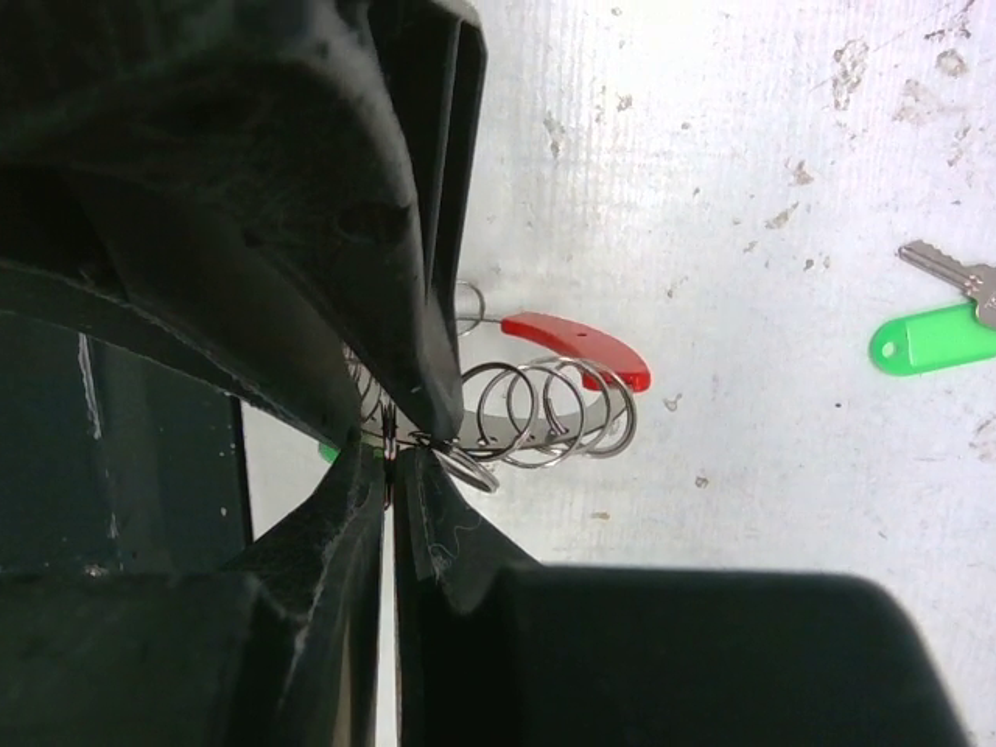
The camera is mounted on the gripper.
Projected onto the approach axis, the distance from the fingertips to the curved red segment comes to ninety-five millimetres.
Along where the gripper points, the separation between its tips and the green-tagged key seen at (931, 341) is eighty-six millimetres.
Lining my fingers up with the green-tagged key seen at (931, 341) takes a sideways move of two hundred one millimetres right.
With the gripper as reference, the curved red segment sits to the right.
